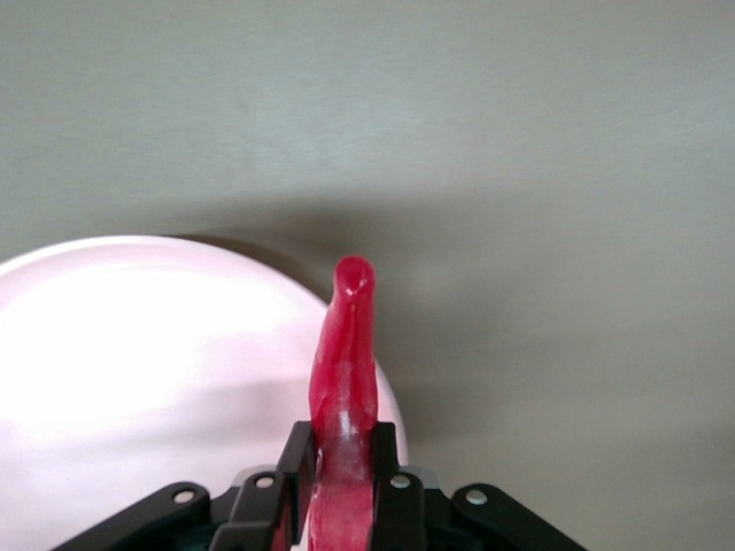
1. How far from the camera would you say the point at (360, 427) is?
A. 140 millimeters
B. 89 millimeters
A
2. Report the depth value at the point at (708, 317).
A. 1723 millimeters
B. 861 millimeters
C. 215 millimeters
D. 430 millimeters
C
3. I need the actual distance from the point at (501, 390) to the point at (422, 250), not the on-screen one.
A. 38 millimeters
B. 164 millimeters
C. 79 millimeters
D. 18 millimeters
C
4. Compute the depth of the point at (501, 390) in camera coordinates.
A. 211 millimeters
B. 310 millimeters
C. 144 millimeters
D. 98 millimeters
A
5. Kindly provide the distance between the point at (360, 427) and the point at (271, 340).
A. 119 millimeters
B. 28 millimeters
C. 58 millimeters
C
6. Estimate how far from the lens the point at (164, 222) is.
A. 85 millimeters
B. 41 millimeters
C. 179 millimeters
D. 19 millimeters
C
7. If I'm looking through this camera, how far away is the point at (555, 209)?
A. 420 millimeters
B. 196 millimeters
B
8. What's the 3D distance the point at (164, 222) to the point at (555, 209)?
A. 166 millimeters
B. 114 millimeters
A
